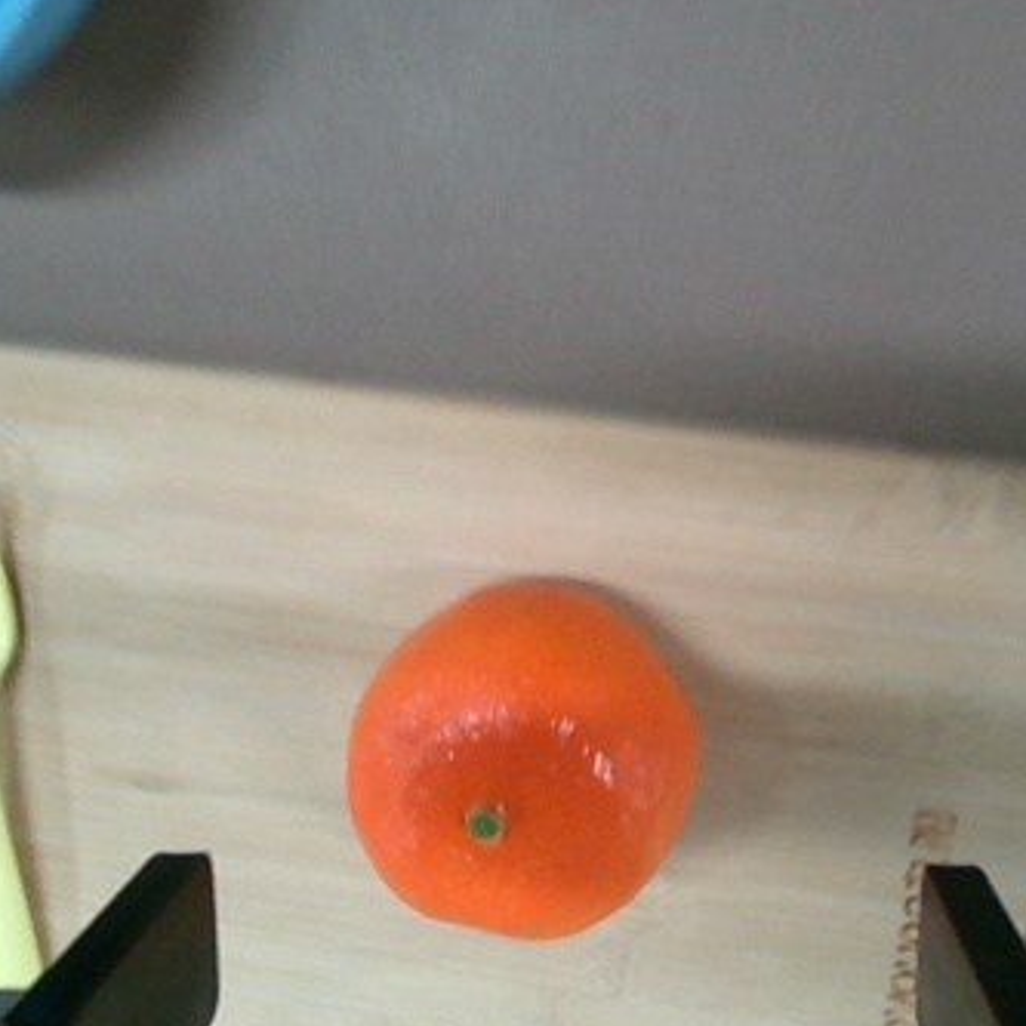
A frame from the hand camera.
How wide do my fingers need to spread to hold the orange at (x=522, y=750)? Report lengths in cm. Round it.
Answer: 7 cm
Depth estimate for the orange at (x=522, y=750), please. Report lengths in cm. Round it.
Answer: 24 cm
